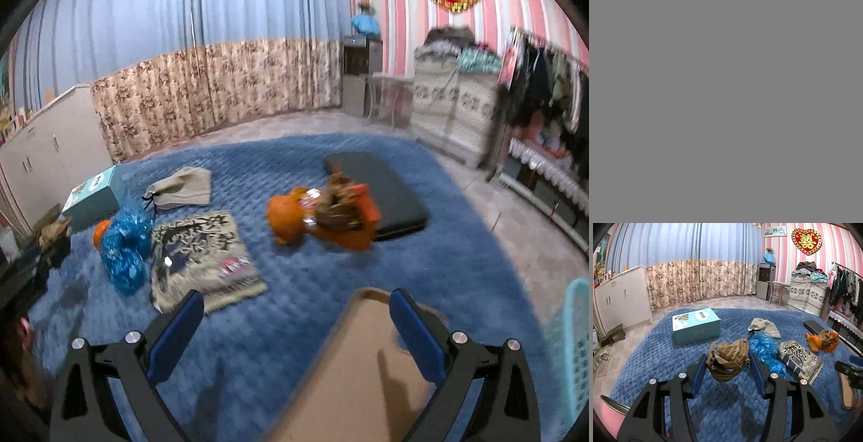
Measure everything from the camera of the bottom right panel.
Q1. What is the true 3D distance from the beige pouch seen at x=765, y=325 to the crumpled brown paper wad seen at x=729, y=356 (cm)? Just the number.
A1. 19.1

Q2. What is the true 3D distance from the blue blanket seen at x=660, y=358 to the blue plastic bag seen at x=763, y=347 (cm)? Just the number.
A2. 20.4

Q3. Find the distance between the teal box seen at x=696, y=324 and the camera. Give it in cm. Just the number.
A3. 21.6

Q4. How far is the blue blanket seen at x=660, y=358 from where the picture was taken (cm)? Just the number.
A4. 17.9

